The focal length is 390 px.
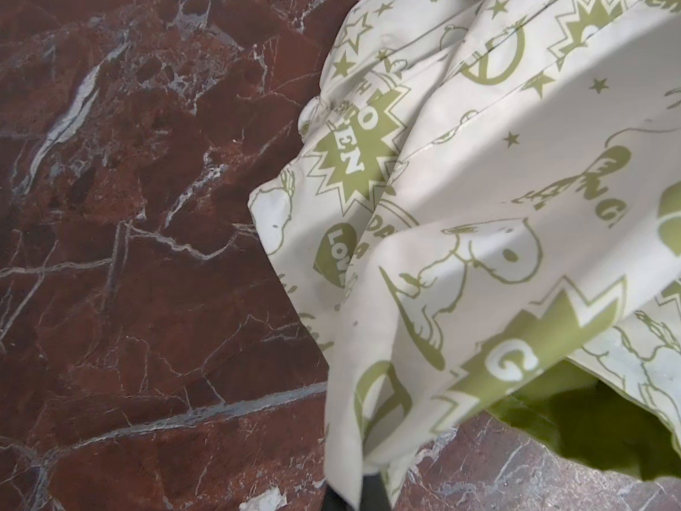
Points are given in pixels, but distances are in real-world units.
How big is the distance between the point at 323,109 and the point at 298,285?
0.100 m

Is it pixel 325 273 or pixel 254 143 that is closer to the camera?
pixel 325 273

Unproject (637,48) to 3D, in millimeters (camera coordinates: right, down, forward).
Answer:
(149, -96, 189)

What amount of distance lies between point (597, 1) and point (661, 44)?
37mm

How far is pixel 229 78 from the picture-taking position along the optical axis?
27.6cm

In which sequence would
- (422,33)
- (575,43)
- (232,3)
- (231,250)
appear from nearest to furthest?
1. (575,43)
2. (422,33)
3. (231,250)
4. (232,3)

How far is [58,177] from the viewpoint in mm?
288

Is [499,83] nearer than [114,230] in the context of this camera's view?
Yes

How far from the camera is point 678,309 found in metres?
0.154

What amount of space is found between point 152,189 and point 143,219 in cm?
2.0

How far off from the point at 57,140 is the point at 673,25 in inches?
15.18

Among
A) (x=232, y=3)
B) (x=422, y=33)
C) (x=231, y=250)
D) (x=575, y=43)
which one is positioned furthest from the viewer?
(x=232, y=3)

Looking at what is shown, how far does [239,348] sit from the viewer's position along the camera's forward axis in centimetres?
24.5

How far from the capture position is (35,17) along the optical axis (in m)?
0.314

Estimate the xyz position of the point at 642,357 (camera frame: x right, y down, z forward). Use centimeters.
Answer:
(11.4, 3.6, 14.0)

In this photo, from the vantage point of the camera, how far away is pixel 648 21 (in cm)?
19.2

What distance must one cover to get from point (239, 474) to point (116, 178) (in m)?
0.202

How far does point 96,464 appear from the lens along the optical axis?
9.85 inches

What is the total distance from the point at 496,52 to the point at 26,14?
352 millimetres

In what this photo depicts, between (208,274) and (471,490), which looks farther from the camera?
(208,274)

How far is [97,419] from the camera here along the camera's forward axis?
25.5 centimetres

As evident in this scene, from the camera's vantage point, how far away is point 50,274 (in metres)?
0.277

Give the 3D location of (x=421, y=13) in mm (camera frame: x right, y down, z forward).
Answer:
(47, -129, 223)
